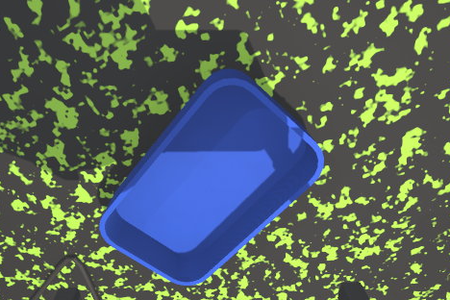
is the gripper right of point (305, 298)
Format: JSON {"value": false}
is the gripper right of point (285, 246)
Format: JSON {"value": false}
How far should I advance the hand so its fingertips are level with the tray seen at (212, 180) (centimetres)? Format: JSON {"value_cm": 7.5}
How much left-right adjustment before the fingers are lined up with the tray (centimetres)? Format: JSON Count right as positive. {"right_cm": 0.2}
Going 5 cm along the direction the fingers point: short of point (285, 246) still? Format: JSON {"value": true}
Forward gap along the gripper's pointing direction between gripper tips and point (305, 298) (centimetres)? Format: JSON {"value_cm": 7.5}
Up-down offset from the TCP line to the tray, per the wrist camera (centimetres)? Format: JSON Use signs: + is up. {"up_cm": 1.2}
